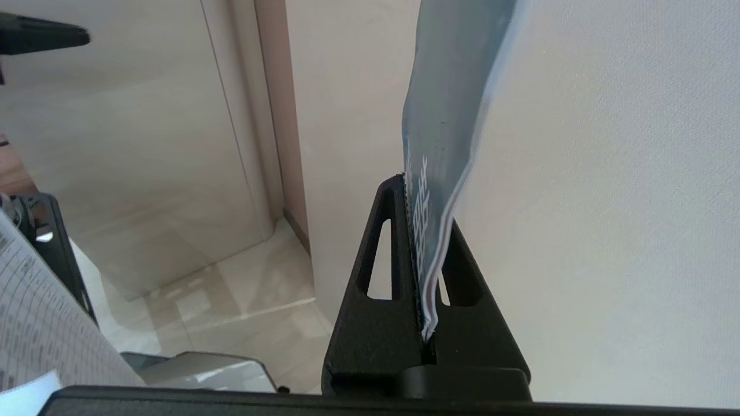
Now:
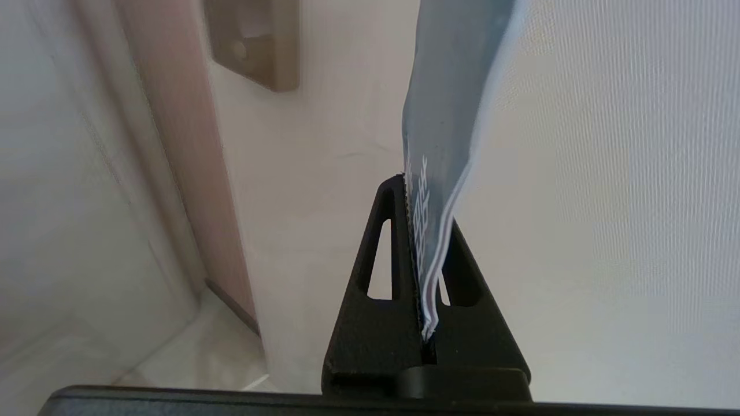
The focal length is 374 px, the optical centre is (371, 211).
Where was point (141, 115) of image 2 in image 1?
[249, 39]
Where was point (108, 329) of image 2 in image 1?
[199, 220]
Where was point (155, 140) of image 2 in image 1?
[256, 63]
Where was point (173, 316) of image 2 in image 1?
[251, 229]
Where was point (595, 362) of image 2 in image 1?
[522, 192]
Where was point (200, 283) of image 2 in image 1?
[277, 208]
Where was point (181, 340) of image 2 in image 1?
[254, 252]
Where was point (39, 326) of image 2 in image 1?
[153, 197]
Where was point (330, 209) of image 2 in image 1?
[348, 76]
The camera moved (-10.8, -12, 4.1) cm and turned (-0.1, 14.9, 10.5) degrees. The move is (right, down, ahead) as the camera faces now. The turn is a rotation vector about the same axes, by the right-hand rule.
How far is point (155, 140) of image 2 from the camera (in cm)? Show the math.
In image 1: (256, 63)
Lens distortion: small
Without the rotation = (256, 63) rotated by (0.1, -14.9, -10.5) degrees = (107, 78)
Shift in y = 78 - 140 = -62 px
Pixels from centre = 78 - 211 = -133 px
Depth = (focal length × move down - pixels from centre × move ahead) / shift = (374 × (-12) - (-133) × 4.1) / (-62) = (-4488 - (-545.3)) / (-62) = -3942.7 / (-62) = 63.6 cm
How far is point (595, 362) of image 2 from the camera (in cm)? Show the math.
In image 1: (522, 192)
Lens distortion: small
Without the rotation = (522, 192) rotated by (0.1, -14.9, -10.5) degrees = (412, 176)
Shift in y = 176 - 362 = -186 px
Pixels from centre = 176 - 211 = -35 px
Depth = (focal length × move down - pixels from centre × move ahead) / shift = (374 × (-12) - (-35) × 4.1) / (-186) = (-4488 - (-143.5)) / (-186) = -4344.5 / (-186) = 23.4 cm
